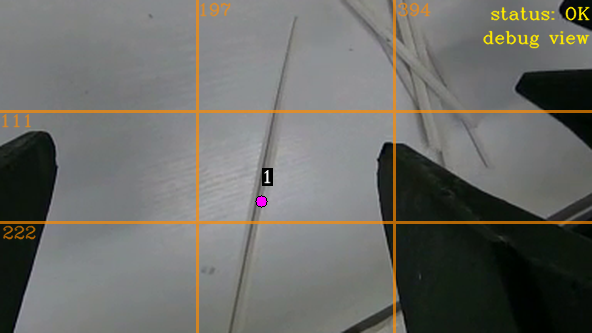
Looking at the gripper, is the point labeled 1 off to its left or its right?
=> right
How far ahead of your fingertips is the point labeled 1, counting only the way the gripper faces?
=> 9.1 centimeters
